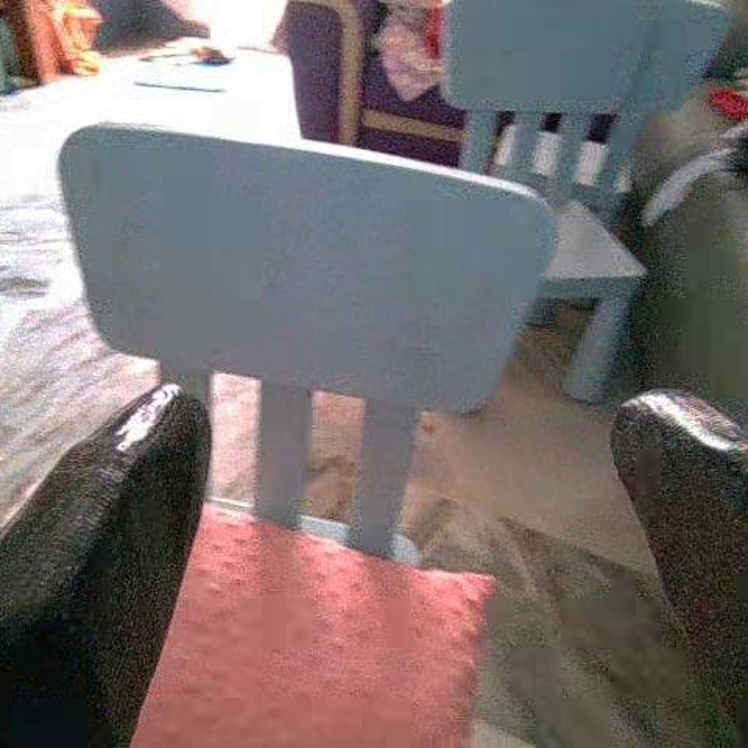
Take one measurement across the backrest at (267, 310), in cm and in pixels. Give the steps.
True size ≈ 34.1 cm
Opposite edges: (78, 248), (493, 384)
Size in pixels = √((493 - 78)² + (384 - 248)²) = 437 px
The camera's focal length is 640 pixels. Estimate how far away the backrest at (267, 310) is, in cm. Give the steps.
Distance from the camera = focal length · true size / size in pixels = 640 · 34.1 / 437 = 49.9 cm
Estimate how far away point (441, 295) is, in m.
0.473
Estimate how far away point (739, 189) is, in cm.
98.9
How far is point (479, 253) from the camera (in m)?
0.456
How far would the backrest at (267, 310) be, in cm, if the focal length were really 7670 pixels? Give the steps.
Distance from the camera = focal length · true size / size in pixels = 7670 · 34.1 / 437 = 598.5 cm
